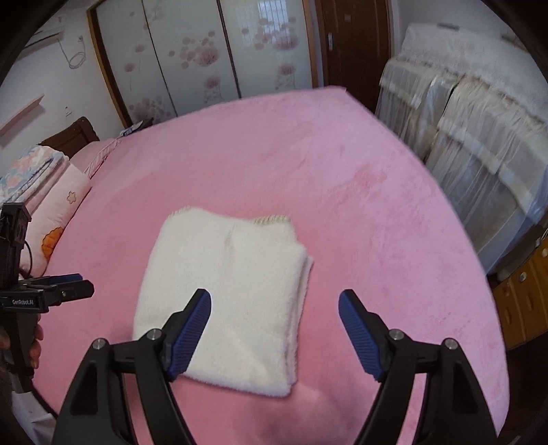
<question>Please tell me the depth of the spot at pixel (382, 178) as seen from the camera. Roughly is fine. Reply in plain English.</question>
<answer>The camera is separated from the spot at pixel (382, 178) by 463 mm.</answer>
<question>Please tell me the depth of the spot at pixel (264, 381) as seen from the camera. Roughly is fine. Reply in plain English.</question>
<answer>The camera is separated from the spot at pixel (264, 381) by 237 mm.</answer>
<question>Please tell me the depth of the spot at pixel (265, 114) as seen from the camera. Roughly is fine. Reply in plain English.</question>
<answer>The camera is separated from the spot at pixel (265, 114) by 864 mm.</answer>
